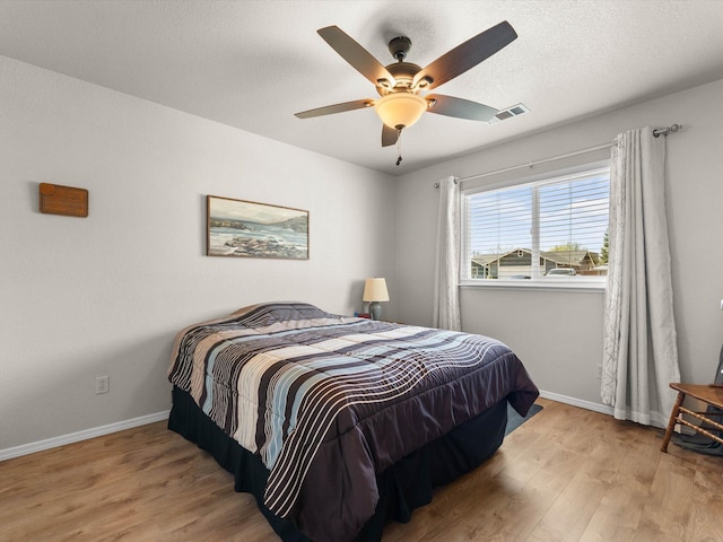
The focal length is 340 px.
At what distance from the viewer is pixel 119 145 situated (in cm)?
253

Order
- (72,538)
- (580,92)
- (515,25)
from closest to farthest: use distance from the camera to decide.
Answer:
1. (72,538)
2. (515,25)
3. (580,92)

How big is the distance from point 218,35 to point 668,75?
2.87 m

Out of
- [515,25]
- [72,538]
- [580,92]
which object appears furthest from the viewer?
[580,92]

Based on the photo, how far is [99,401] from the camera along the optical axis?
245 cm

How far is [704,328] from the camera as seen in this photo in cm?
241

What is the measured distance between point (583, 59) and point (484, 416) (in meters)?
2.26

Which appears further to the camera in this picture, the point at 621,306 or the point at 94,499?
the point at 621,306

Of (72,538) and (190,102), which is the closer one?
(72,538)

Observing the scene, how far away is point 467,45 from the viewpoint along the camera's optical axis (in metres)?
1.50

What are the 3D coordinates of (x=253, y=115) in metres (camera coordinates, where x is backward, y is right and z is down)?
(-2.87, -0.90, -1.29)

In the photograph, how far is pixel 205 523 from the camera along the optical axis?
1569mm

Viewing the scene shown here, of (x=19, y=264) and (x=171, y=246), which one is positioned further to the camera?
(x=171, y=246)

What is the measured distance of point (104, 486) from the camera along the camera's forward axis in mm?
1854

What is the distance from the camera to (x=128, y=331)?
8.41ft

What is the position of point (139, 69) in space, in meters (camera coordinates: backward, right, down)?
(-2.25, -1.45, -1.32)

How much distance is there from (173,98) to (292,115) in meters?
0.89

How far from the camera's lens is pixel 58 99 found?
2297mm

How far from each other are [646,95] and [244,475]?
3.68 metres

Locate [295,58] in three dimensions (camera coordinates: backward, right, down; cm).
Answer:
(-212, -41, -131)

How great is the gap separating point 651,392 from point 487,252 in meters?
1.80

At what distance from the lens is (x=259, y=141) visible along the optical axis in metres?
3.28

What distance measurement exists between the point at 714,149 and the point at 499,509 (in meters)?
2.76
